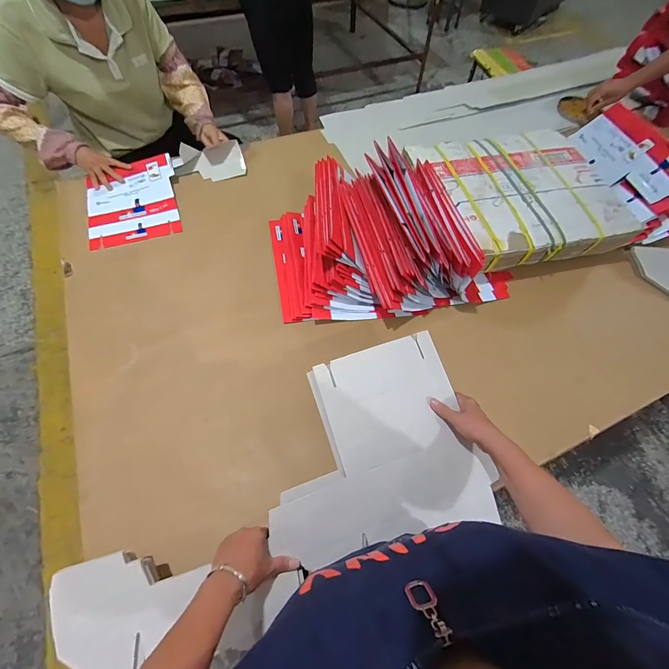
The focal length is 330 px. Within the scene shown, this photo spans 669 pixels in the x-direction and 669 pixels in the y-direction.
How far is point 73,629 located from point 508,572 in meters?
0.600

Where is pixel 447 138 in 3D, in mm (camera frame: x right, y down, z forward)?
(456, -789, 1318)

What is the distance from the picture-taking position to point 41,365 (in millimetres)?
1548

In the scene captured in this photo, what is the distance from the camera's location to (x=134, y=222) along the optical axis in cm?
94.8

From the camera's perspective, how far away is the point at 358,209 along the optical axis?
833 mm

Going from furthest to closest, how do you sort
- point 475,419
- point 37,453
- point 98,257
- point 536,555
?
point 37,453 → point 98,257 → point 475,419 → point 536,555

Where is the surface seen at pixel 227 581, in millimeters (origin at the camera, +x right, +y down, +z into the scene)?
(-136, 315, 424)

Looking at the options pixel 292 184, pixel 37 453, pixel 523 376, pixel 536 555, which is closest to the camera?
pixel 536 555

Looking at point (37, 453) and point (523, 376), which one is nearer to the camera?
point (523, 376)

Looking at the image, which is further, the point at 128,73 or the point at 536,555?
the point at 128,73

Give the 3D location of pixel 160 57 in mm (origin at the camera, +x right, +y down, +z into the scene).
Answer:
(-568, -904, 1084)

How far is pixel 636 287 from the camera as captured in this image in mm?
936

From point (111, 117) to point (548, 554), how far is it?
1.531 m

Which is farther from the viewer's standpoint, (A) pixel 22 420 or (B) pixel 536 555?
(A) pixel 22 420

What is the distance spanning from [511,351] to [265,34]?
200.8cm

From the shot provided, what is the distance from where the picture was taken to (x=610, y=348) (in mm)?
1040

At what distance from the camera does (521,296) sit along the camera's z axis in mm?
996

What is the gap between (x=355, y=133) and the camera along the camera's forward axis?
50.55 inches

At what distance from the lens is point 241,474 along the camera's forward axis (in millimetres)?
645

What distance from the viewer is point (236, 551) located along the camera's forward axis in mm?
481

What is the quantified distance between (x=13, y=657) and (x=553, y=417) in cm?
198.6

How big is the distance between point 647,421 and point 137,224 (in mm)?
2247

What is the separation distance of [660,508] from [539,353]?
0.960 metres
